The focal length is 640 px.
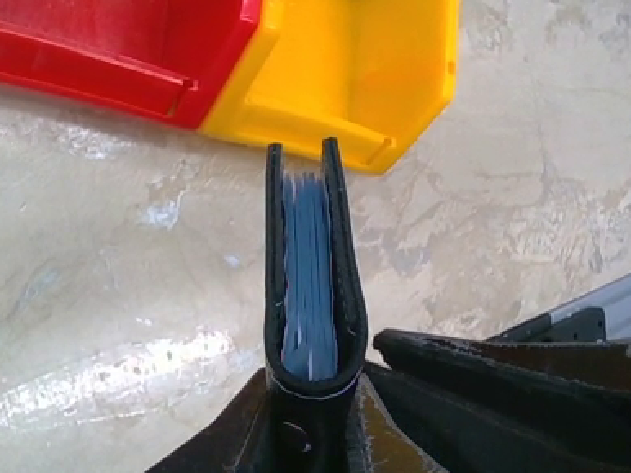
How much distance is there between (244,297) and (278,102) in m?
0.111

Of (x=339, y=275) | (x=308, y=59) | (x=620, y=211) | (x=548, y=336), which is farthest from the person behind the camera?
(x=620, y=211)

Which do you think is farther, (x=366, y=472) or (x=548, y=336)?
(x=548, y=336)

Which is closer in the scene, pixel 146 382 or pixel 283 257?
pixel 283 257

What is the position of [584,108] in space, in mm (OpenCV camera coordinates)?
(237, -112, 554)

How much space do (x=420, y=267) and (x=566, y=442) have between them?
313 mm

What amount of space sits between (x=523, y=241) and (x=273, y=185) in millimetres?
407

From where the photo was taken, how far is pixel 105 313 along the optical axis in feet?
1.040

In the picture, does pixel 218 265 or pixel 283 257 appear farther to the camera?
pixel 218 265

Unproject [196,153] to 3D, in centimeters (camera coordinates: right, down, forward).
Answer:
(-6.2, -4.4, 34.4)

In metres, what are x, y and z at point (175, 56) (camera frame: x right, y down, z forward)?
(-0.067, -0.086, 0.314)

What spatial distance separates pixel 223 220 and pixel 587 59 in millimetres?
382

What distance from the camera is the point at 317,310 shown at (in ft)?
0.380

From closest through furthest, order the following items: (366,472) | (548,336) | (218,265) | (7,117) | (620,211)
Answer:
(366,472) < (7,117) < (218,265) < (548,336) < (620,211)

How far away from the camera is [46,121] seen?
0.300 meters

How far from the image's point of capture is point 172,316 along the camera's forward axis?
13.27 inches

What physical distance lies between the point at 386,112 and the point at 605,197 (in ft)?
1.024

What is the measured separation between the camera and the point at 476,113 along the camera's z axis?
0.472 m

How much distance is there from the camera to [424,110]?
0.347 m

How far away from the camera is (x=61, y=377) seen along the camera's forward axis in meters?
0.305

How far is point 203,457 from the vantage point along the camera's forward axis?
0.091 metres

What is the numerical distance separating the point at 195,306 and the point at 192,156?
0.262 feet

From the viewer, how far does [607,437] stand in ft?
0.397
